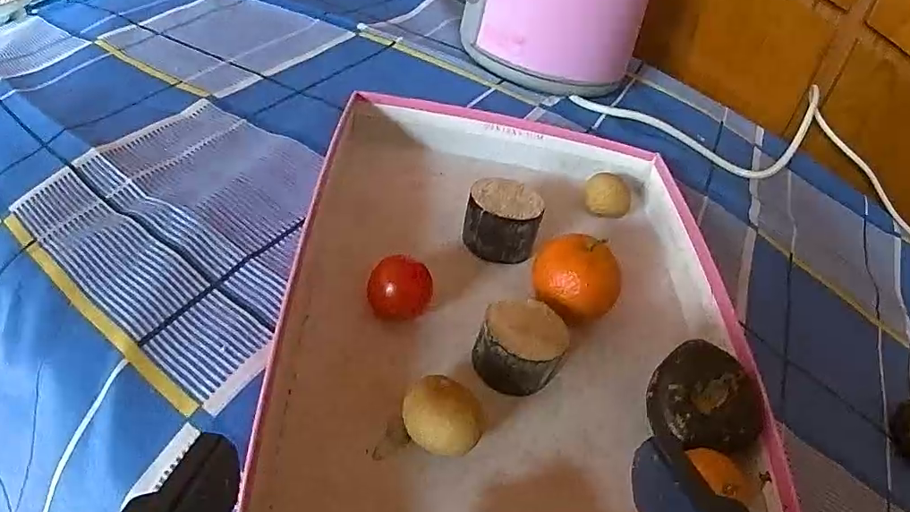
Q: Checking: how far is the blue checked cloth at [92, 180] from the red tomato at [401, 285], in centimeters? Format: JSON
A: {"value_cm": 18}
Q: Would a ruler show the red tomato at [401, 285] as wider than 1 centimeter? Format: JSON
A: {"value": true}
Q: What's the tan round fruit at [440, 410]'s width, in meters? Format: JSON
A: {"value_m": 0.03}
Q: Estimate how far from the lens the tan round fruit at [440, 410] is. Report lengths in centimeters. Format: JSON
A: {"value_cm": 17}
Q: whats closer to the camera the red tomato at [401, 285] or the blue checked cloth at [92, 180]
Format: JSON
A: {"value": "red tomato"}
